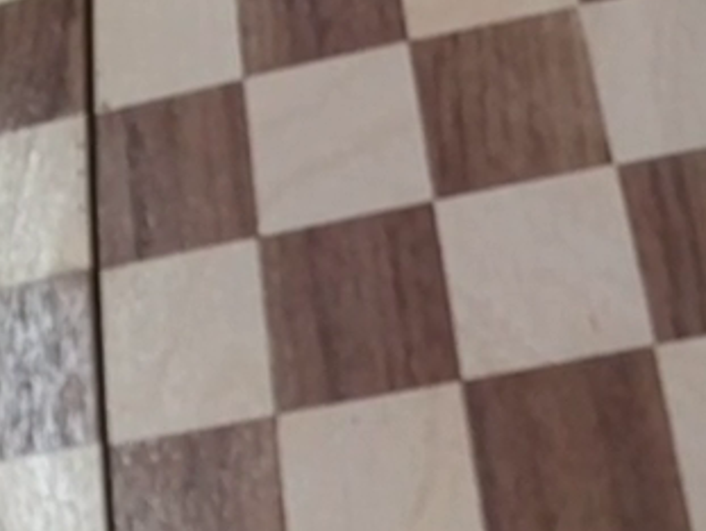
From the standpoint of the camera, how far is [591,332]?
0.173 m

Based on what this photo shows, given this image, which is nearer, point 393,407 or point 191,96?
point 393,407

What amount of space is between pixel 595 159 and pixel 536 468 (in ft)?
0.166

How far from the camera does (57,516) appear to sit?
183 millimetres

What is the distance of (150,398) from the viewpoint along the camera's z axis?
186 millimetres

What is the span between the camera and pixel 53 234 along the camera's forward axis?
0.201m

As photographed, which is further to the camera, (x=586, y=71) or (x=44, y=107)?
(x=44, y=107)

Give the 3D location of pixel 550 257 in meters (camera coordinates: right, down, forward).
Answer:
(0.031, -0.001, 0.179)

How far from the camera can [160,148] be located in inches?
7.95

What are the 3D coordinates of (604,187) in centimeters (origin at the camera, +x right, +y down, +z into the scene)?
(4.0, -1.3, 18.1)

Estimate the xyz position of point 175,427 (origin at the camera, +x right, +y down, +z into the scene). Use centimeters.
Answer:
(-2.8, 2.6, 18.3)

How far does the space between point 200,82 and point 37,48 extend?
0.119 feet

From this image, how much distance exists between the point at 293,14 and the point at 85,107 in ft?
0.137

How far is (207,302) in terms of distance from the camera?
0.190 metres

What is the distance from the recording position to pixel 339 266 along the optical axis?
0.186 meters

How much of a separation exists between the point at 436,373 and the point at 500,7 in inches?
2.57

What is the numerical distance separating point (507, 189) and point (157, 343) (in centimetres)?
6.2

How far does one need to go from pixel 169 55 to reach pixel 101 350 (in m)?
0.056

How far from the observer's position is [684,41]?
18.6cm

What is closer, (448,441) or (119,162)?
(448,441)

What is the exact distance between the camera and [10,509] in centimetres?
18.5
